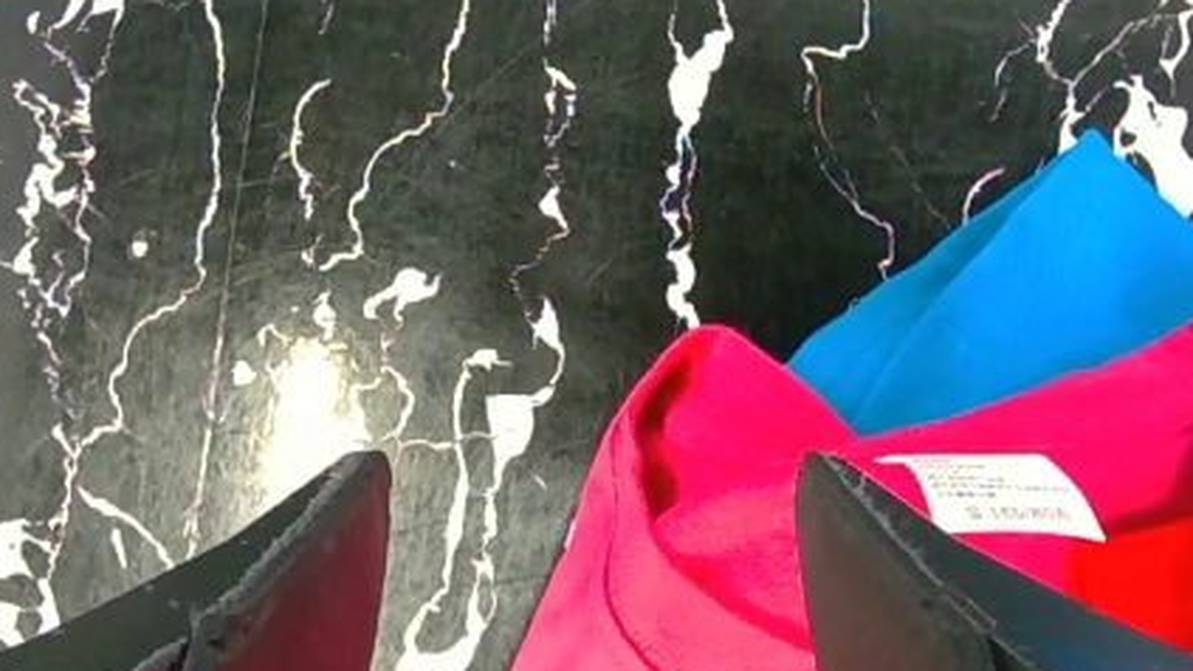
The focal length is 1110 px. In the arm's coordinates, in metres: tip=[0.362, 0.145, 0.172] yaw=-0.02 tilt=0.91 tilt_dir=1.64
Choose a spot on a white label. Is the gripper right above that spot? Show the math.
White label: at (980, 494)
Where the gripper would land: (642, 441)
Error right in the picture ≈ 0.057 m
Error up in the picture ≈ -0.004 m
Picture right, in the arm's axes = (cos(yaw), sin(yaw)) = (cos(-0.02), sin(-0.02)) = (1.000, -0.020)
Picture up, in the arm's axes = (-sin(yaw), cos(yaw)) = (0.020, 1.000)
Move = error right × picture right + error up × picture up = 0.057 × (1.000, -0.020) + (-0.004) × (0.020, 1.000) = (0.057, -0.005) m
Goal = tip + move = (0.362, 0.145) + (0.057, -0.005) = (0.419, 0.140) m
Length of the move = √(0.057² + (-0.005)²) = 0.057 m
Lined up (within 0.02 m)? 0.057 ≥ 0.02, so no
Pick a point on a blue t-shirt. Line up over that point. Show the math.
Blue t-shirt: at (1081, 269)
Where the gripper would land: (642, 441)
Error right in the picture ≈ 0.100 m
Error up in the picture ≈ 0.039 m
Picture right, in the arm's axes = (cos(yaw), sin(yaw)) = (cos(-0.02), sin(-0.02)) = (1.000, -0.020)
Picture up, in the arm's axes = (-sin(yaw), cos(yaw)) = (0.020, 1.000)
Move = error right × picture right + error up × picture up = 0.100 × (1.000, -0.020) + 0.039 × (0.020, 1.000) = (0.101, 0.037) m
Goal = tip + move = (0.362, 0.145) + (0.101, 0.037) = (0.463, 0.182) m
Length of the move = √(0.101² + 0.037²) = 0.108 m
Lined up to begin with (within 0.02 m)? 0.108 ≥ 0.02, so no
